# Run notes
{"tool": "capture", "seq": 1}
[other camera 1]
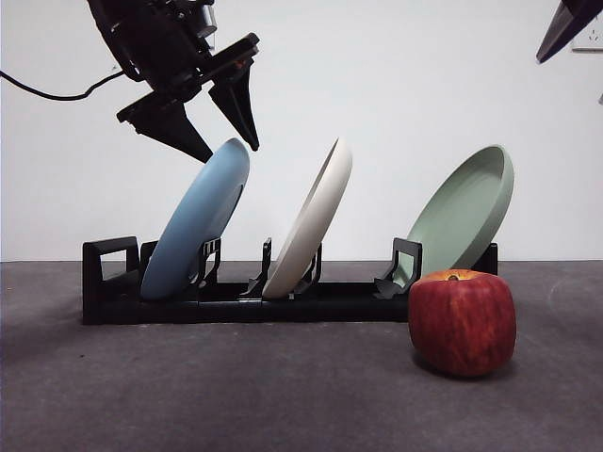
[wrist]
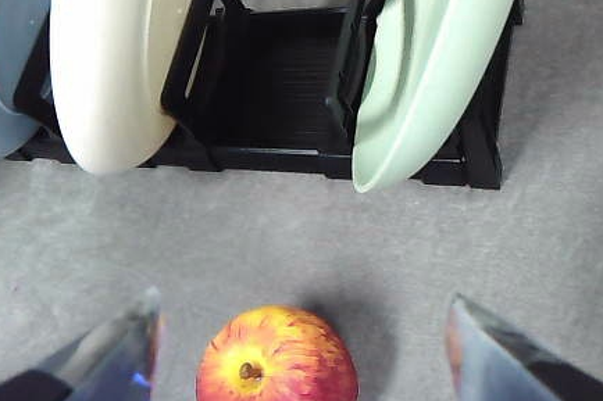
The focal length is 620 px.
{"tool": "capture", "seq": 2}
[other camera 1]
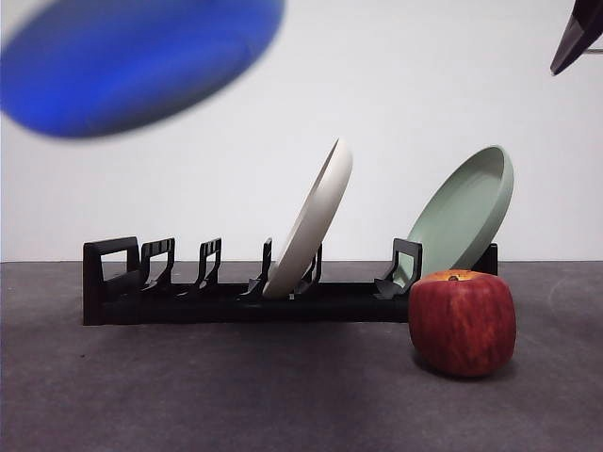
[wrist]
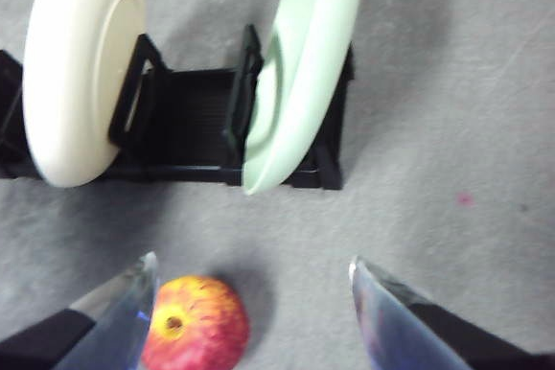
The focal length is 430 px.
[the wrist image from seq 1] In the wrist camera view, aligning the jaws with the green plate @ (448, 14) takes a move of 44 millimetres right and 53 millimetres up.
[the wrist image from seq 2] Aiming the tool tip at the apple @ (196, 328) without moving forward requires 38 millimetres left and 110 millimetres down.
